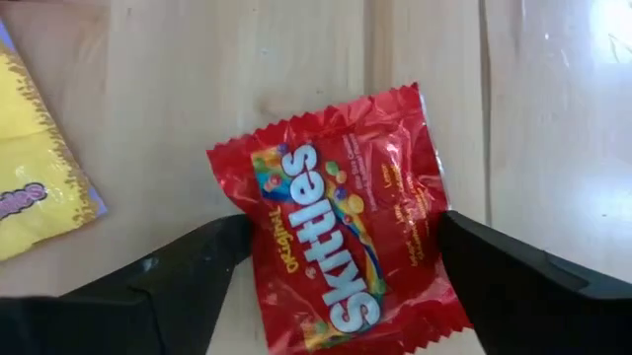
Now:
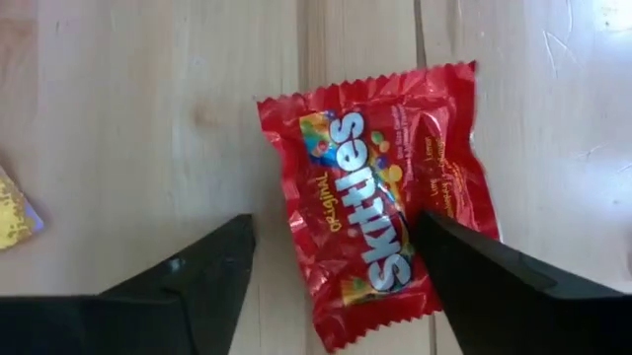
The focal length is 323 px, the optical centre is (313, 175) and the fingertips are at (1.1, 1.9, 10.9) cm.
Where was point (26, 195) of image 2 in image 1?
[90, 180]
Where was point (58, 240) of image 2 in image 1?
[118, 226]
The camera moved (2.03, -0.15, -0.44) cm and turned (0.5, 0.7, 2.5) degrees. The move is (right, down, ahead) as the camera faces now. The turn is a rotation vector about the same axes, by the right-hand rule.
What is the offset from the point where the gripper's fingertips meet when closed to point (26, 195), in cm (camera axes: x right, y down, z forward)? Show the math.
Match in image 1: (90, 180)
Lens distortion: small
Without the rotation = (90, 180) rotated by (-0.5, -0.7, -2.5) degrees = (85, 193)
Disparity in x = 85 - 26 = 59 px
Pixels from centre = 85 - 313 = -228 px
Depth = (focal length × move right - pixels from centre × move ahead) / disparity = (323 × 2.03 - (-228) × (-0.44)) / 59 = (655.69 - 100.32) / 59 = 555.37 / 59 = 9.4 cm
Right of the camera = (x - centre x) × depth / focal length = (26 - 313) × 9.4 / 323 = -8.4 cm
Down from the camera = (y - centre y) × depth / focal length = (195 - 175) × 9.4 / 323 = 0.6 cm
Offset = (right, down, depth) - fingertips = (-8.4, 0.6, 9.4) - (1.1, 1.9, 10.9) = (-9.5, -1.3, -1.5) cm
Is that point where the fingertips would close? no
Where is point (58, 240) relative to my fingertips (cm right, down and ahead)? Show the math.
Match in image 1: (118, 226)
Lens distortion: small
Without the rotation = (118, 226) rotated by (-0.5, -0.7, -2.5) degrees = (115, 238)
Disparity in x = 115 - 58 = 57 px
Pixels from centre = 115 - 313 = -198 px
Depth = (focal length × move right - pixels from centre × move ahead) / disparity = (323 × 2.03 - (-198) × (-0.44)) / 57 = (655.69 - 87.12) / 57 = 568.57 / 57 = 10.0 cm
Right of the camera = (x - centre x) × depth / focal length = (58 - 313) × 10.0 / 323 = -7.9 cm
Down from the camera = (y - centre y) × depth / focal length = (240 - 175) × 10.0 / 323 = 2.0 cm
Offset = (right, down, depth) - fingertips = (-7.9, 2.0, 10.0) - (1.1, 1.9, 10.9) = (-9.0, 0.1, -0.9) cm
Is that point where the fingertips would close? no
